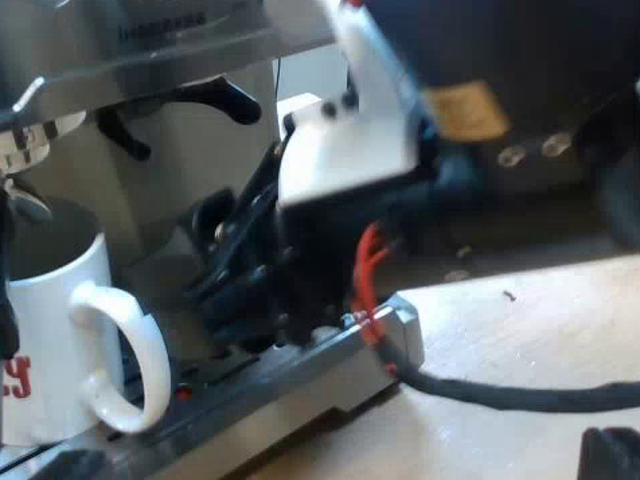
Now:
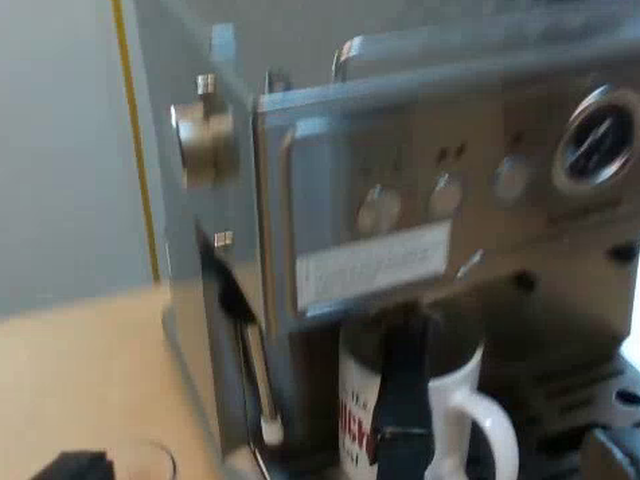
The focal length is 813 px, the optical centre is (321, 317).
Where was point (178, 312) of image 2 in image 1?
out of view
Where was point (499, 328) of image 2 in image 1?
[142, 232]
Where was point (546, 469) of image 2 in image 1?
[217, 371]
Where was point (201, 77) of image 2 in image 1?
out of view
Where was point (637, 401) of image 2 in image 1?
hidden
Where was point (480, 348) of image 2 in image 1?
[99, 239]
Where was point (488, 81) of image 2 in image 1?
out of view
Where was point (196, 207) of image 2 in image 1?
out of view
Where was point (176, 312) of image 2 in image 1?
out of view
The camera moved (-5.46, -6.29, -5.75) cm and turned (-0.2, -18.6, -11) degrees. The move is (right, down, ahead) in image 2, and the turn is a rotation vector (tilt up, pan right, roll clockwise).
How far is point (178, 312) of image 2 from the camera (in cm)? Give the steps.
Same point in image 1: out of view, so can't triangulate
Depth by eye: about 57.3 cm
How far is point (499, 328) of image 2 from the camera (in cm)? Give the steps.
Same point in image 1: (142, 232)
Lens distortion: small
Without the rotation = (142, 232) rotated by (0.2, 18.6, 11) degrees = (427, 223)
Shift in y = 223 - 328 = -105 px
Pixels from centre = 223 - 317 = -94 px
Depth = (focal length * move down - pixels from centre * move ahead) / shift = (813 * (-6.29) - (-94) * (-5.75)) / (-105) = (-5113.77 - 540.5) / (-105) = -5654.27 / (-105) = 53.9 cm
